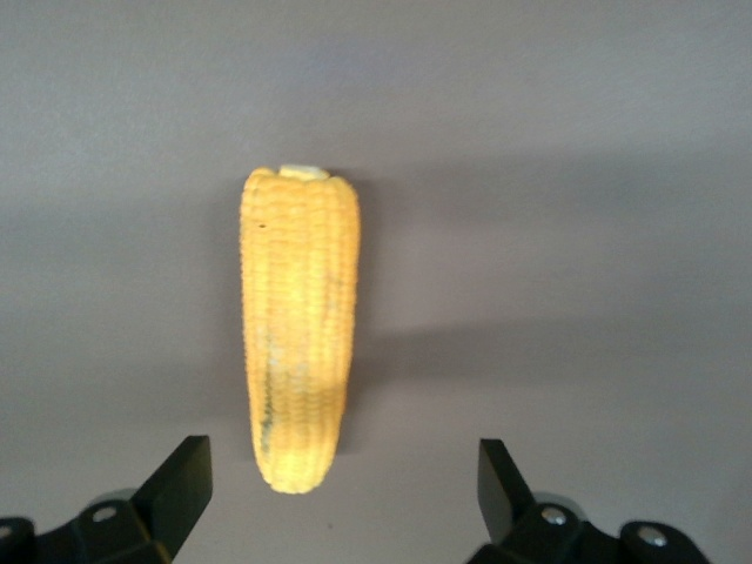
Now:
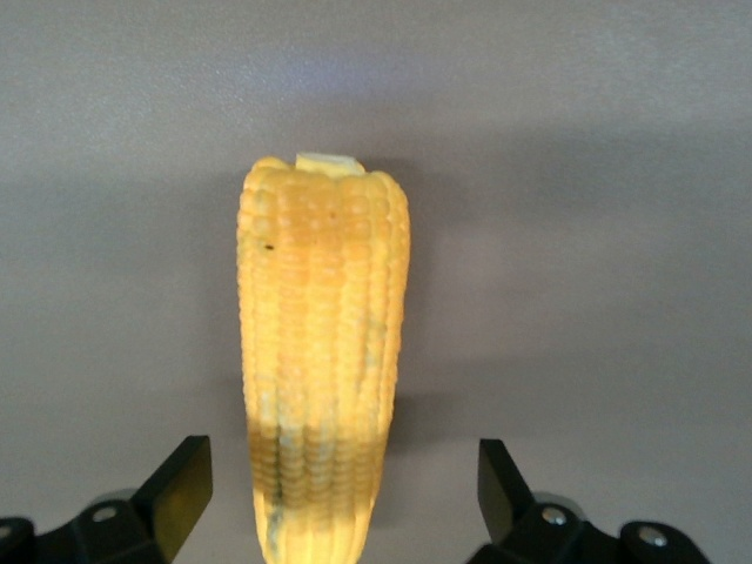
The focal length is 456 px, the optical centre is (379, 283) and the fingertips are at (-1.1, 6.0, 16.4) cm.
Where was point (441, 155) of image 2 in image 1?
[388, 167]
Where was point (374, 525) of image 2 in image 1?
[339, 452]
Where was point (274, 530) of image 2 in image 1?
[266, 435]
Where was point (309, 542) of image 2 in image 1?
[291, 459]
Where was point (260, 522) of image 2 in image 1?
[256, 431]
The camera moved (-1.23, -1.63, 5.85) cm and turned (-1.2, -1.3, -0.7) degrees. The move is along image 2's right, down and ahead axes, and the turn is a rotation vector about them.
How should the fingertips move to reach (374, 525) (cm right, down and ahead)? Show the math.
Same point in image 1: (339, 452)
Lens distortion: small
With the camera's turn undone = (339, 452) rotated by (1.2, 1.3, 0.7) degrees = (348, 440)
Parallax in y = 440 − 525 = -85 px
Pixels from centre = 440 − 283 = 157 px
Depth = (focal length × move down − pixels from centre × move ahead) / parallax = (456 × (-1.63) − 157 × 5.85) / (-85) = (-743.28 − 918.45) / (-85) = -1661.73 / (-85) = 19.5 cm
Right of the camera = (x − centre x) × depth / focal length = (374 − 379) × 19.5 / 456 = -0.2 cm
Down from the camera = (y − centre y) × depth / focal length = (525 − 283) × 19.5 / 456 = 10.3 cm
Offset = (right, down, depth) − fingertips = (-0.2, 10.3, 19.5) − (-1.1, 6.0, 16.4) = (0.9, 4.3, 3.1) cm
Between the fingers? no
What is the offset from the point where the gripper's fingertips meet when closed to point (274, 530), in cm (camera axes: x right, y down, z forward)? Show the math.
Same point in image 1: (266, 435)
Lens distortion: small
With the camera's turn undone = (266, 435) rotated by (1.2, 1.3, 0.7) degrees = (276, 422)
Parallax in y = 422 − 530 = -108 px
Pixels from centre = 422 − 283 = 139 px
Depth = (focal length × move down − pixels from centre × move ahead) / parallax = (456 × (-1.63) − 139 × 5.85) / (-108) = (-743.28 − 813.15) / (-108) = -1556.43 / (-108) = 14.4 cm
Right of the camera = (x − centre x) × depth / focal length = (274 − 379) × 14.4 / 456 = -3.3 cm
Down from the camera = (y − centre y) × depth / focal length = (530 − 283) × 14.4 / 456 = 7.8 cm
Offset = (right, down, depth) − fingertips = (-3.3, 7.8, 14.4) − (-1.1, 6.0, 16.4) = (-2.2, 1.8, -2.0) cm
Between the fingers? maybe
